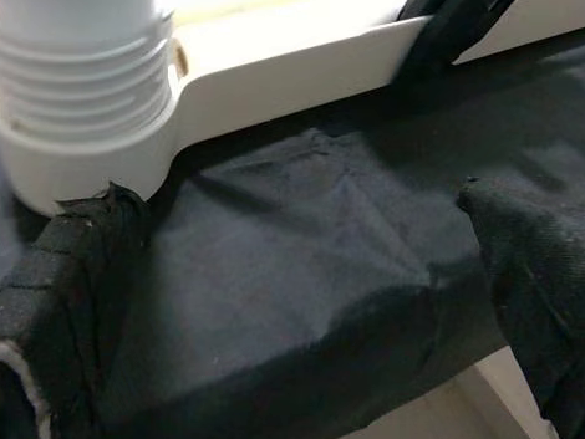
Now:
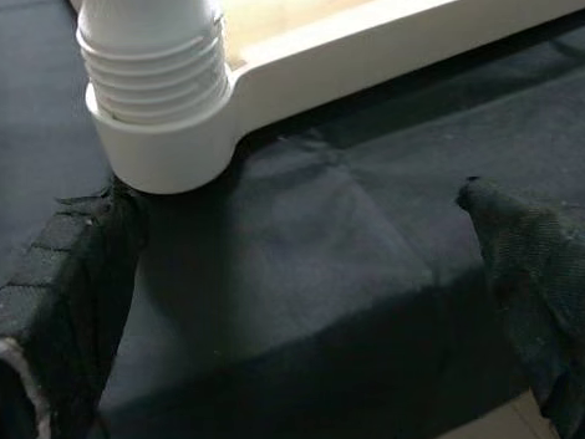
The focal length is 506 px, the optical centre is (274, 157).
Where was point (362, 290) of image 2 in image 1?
[333, 301]
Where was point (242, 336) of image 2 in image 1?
[206, 349]
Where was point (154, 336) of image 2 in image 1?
hidden
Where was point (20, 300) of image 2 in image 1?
on the gripper
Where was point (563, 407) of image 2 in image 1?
on the gripper
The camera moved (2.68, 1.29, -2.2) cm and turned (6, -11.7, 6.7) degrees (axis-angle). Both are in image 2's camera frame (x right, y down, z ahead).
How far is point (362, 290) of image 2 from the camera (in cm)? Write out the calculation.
Match in image 1: (333, 301)
Lens distortion: small
Without the rotation = (333, 301) rotated by (-6, 11.7, -6.7) degrees = (468, 354)
Shift in x = 468 - 362 = 106 px
Pixels from centre = 468 - 274 = 194 px
Depth = (focal length × move right - pixels from centre × move ahead) / shift = (506 × 2.68 - 194 × (-2.2)) / 106 = (1356.08 - (-426.8)) / 106 = 1782.88 / 106 = 16.8 cm
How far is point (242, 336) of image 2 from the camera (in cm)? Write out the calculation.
Match in image 1: (206, 349)
Lens distortion: small
Without the rotation = (206, 349) rotated by (-6, 11.7, -6.7) degrees = (336, 413)
Shift in x = 336 - 242 = 94 px
Pixels from centre = 336 - 274 = 62 px
Depth = (focal length × move right - pixels from centre × move ahead) / shift = (506 × 2.68 - 62 × (-2.2)) / 94 = (1356.08 - (-136.4)) / 94 = 1492.48 / 94 = 15.9 cm
